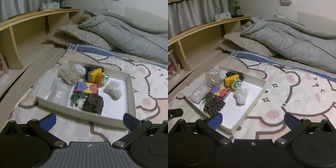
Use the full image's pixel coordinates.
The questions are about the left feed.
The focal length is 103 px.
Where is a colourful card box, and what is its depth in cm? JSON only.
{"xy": [87, 87], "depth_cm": 38.7}
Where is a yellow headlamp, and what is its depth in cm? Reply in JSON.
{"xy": [96, 76], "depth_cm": 41.8}
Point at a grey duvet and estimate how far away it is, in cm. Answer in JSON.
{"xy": [137, 37], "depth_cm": 71.1}
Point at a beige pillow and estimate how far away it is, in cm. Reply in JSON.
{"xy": [79, 35], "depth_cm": 62.0}
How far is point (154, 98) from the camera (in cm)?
39.6
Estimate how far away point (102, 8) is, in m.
0.925
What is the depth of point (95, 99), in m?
0.311
